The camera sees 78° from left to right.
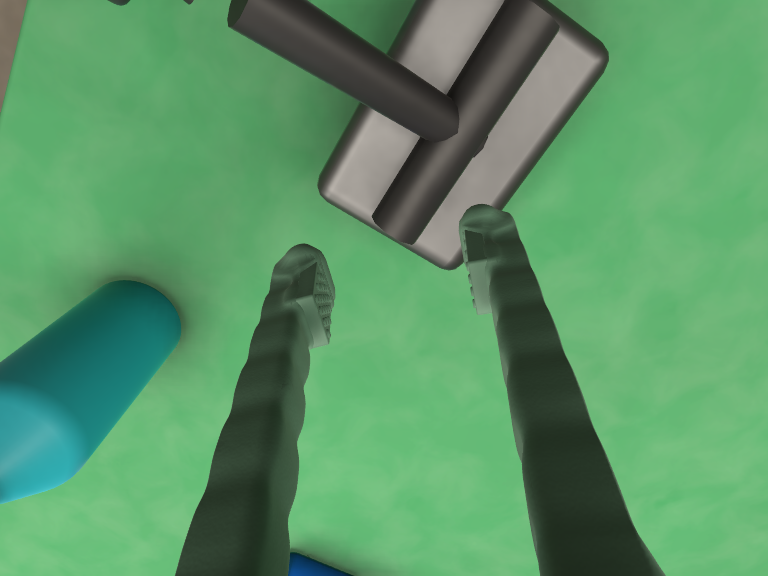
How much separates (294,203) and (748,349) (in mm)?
338

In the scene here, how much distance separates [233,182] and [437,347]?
0.180m

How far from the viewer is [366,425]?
0.381m

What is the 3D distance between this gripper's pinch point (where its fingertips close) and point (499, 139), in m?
0.093

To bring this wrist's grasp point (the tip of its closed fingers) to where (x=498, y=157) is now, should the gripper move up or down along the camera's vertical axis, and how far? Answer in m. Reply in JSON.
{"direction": "up", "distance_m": 0.052}

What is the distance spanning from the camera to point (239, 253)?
1.051 feet

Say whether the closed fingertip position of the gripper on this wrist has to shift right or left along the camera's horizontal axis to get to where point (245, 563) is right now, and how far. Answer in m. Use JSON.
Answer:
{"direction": "left", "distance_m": 0.024}

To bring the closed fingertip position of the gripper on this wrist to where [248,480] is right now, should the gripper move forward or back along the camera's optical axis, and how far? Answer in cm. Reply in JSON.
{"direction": "back", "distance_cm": 9.1}

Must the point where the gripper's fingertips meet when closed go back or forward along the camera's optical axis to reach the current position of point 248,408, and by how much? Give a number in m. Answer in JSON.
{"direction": "back", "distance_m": 0.073}

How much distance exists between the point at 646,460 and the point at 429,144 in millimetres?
335

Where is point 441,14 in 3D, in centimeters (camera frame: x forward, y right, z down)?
(20.2, 2.5, -11.7)

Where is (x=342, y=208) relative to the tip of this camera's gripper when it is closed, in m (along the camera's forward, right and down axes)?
(0.070, -0.025, -0.030)

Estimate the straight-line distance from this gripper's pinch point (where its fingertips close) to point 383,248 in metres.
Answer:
0.144

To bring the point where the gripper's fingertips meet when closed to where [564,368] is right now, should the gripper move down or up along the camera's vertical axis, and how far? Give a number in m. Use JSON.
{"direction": "down", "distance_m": 0.025}

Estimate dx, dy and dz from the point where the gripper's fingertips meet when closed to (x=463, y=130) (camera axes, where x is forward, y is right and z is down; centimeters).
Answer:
(3.2, 3.0, -5.7)

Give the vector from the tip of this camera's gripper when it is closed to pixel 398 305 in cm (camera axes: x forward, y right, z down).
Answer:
(16.1, 0.6, 2.3)

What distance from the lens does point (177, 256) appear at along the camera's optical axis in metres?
0.322

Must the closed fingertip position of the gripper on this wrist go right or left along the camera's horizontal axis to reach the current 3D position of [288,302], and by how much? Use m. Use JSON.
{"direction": "left", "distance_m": 0.032}

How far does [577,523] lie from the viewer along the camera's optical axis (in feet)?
0.199

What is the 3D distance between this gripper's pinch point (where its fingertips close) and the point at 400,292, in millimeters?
158
